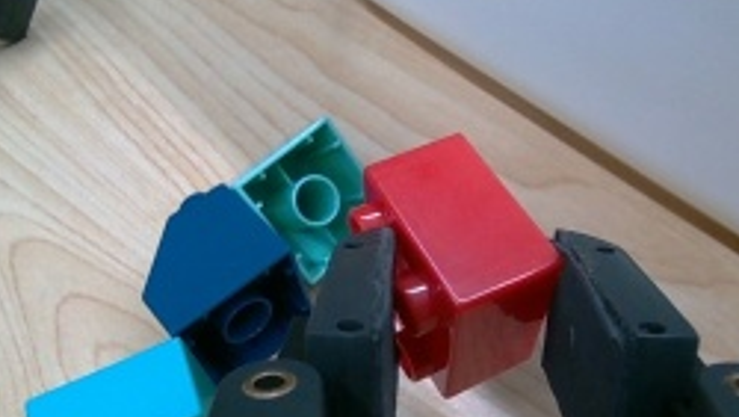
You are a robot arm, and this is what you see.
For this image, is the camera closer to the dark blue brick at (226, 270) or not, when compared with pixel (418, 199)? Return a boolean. False
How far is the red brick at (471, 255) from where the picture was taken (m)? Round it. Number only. 0.10
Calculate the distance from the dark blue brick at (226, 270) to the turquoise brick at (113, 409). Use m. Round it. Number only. 0.04
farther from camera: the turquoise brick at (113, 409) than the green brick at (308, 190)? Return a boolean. False
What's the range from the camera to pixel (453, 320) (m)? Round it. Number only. 0.09
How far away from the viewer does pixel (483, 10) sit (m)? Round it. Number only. 0.19
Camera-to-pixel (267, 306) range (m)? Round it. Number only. 0.15
